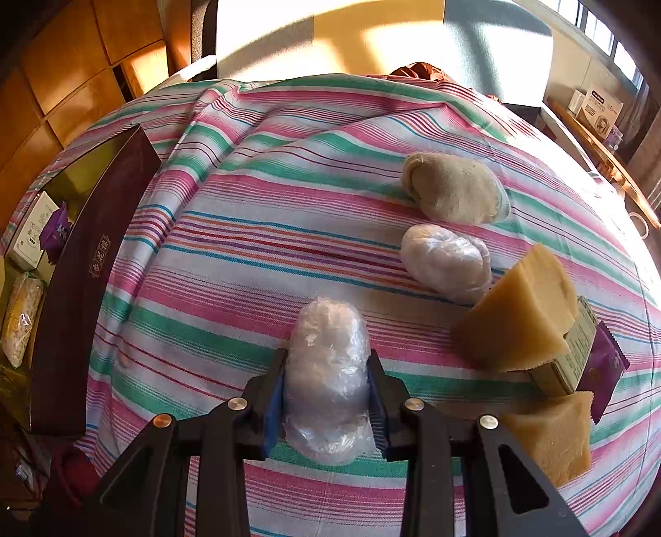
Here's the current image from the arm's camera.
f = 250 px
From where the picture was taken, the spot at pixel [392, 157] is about 198 millimeters away.
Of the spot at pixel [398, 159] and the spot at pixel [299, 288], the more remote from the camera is the spot at pixel [398, 159].
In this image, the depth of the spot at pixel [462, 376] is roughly 123 millimeters.
